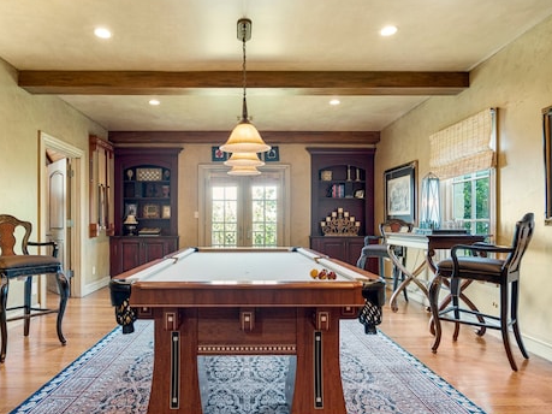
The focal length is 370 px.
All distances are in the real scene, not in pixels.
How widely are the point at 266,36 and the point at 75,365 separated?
3.00m

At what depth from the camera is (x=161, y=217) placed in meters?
6.63

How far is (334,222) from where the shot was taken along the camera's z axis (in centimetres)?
692

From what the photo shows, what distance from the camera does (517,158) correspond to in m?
3.42

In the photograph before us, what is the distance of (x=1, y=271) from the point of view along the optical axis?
2.65 meters

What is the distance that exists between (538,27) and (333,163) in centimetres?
387

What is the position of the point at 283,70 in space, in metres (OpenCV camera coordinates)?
(0.06, -1.40, 3.91)

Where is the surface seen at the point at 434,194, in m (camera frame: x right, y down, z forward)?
(1.95, -0.15, 4.79)

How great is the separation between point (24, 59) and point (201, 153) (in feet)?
11.1

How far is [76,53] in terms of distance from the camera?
11.1 feet

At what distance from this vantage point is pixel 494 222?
367cm

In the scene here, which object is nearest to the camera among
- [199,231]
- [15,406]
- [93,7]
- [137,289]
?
[137,289]

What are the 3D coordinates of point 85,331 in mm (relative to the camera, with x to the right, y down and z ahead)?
(-1849, 1209, 3423)

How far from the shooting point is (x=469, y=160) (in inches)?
156

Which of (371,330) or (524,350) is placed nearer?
(371,330)

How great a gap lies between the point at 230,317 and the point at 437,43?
9.87 feet

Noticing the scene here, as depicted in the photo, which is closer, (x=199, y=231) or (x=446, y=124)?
(x=446, y=124)

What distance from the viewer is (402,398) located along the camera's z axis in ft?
7.39

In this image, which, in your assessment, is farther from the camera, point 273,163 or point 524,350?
point 273,163

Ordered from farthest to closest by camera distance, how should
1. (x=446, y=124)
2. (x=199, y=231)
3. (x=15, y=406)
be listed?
(x=199, y=231)
(x=446, y=124)
(x=15, y=406)

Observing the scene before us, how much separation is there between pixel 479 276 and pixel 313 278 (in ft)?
5.56

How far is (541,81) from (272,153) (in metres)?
4.16

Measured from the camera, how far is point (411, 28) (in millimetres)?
3142
